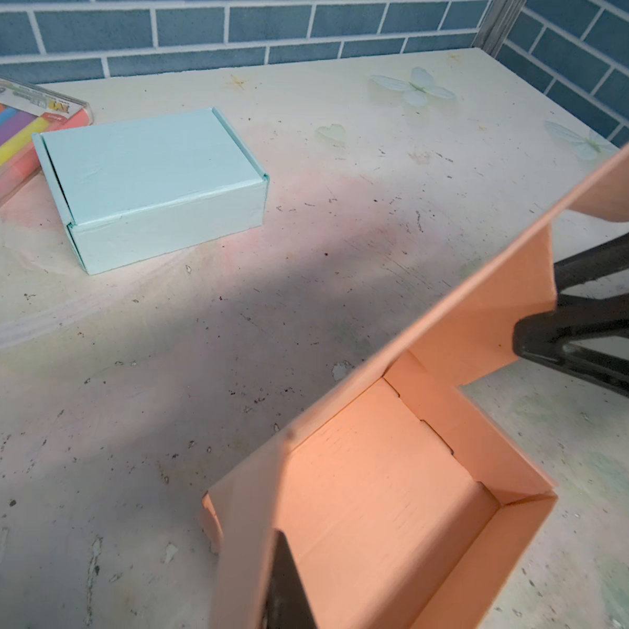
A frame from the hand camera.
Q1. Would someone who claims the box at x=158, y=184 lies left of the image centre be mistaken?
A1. no

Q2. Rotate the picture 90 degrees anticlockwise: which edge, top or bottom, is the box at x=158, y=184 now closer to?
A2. bottom

